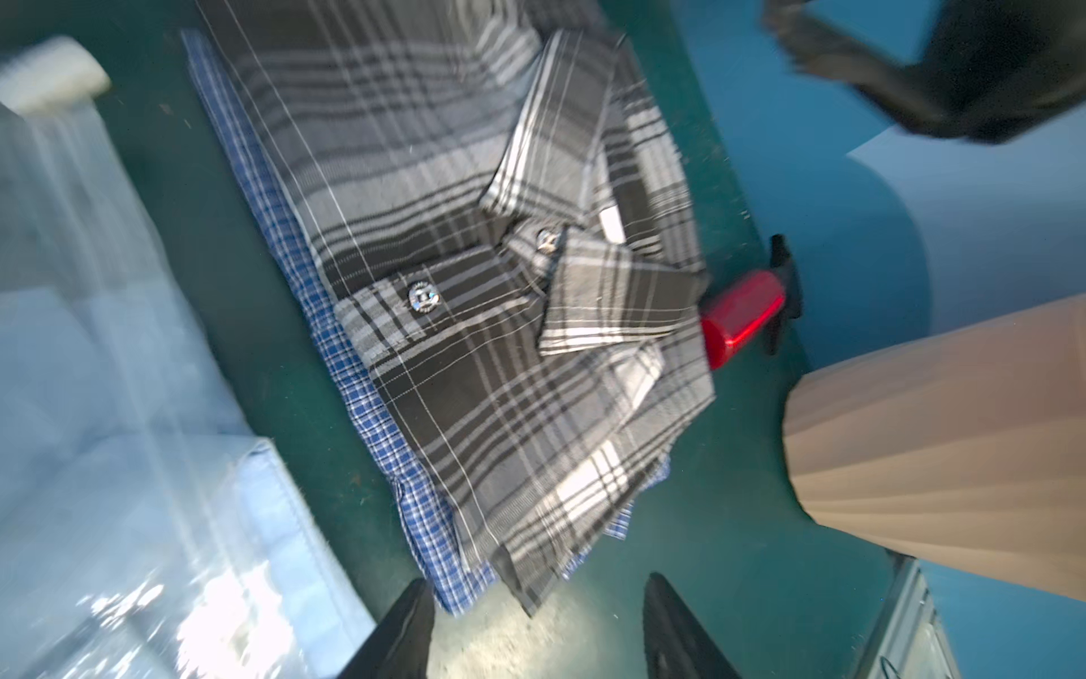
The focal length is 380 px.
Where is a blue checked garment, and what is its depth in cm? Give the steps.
Position in the image: (352, 377)
Opposite edges: (189, 71), (474, 602)
Size in pixels = sqrt((474 - 189)**2 + (602 - 71)**2) = 603 px
Real size ~ 27.4 cm
Distance = focal length * real size / size in pixels = 380 * 27.4 / 603 = 17.3 cm
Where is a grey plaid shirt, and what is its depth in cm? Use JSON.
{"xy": [470, 265], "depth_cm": 17.6}
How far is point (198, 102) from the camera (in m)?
0.18
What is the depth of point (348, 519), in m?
0.18
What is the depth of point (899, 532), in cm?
30.1
